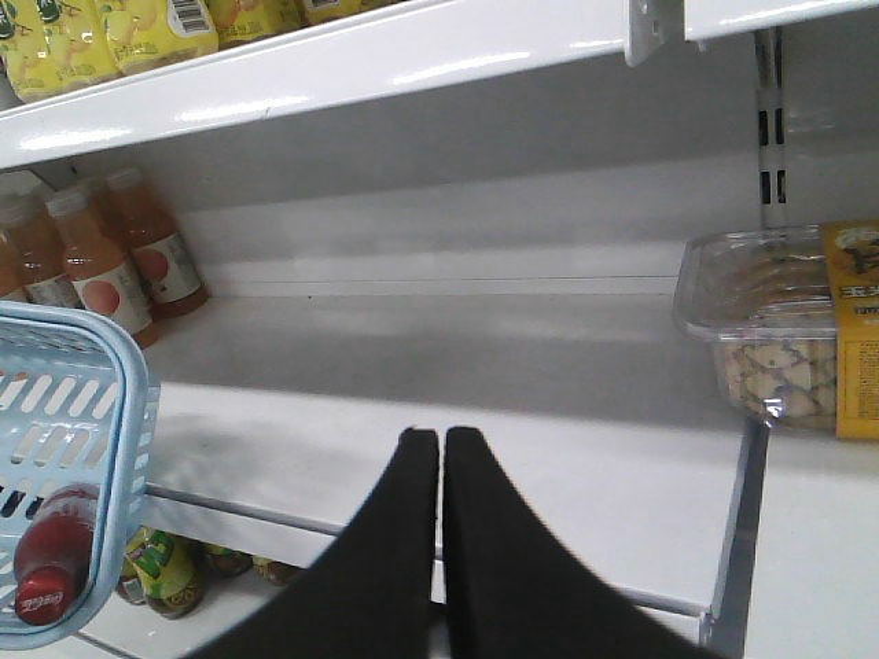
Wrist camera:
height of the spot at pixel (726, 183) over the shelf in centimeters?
It's 10.5 centimetres up.
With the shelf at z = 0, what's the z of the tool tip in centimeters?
I'd estimate 23.0 centimetres.
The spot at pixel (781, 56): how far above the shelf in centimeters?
It's 20.0 centimetres up.
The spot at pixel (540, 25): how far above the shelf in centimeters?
It's 28.7 centimetres up.
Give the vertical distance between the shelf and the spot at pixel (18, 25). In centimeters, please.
It's 36.2 centimetres up.
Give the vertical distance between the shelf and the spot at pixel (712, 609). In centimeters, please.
Its height is 0.0 centimetres.
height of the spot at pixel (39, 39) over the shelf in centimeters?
It's 34.9 centimetres up.
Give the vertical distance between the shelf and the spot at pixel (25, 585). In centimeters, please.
Its height is 6.8 centimetres.
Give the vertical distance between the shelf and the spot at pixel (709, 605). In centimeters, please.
Its height is 0.0 centimetres.
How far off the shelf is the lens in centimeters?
The camera is at 30.5 centimetres.
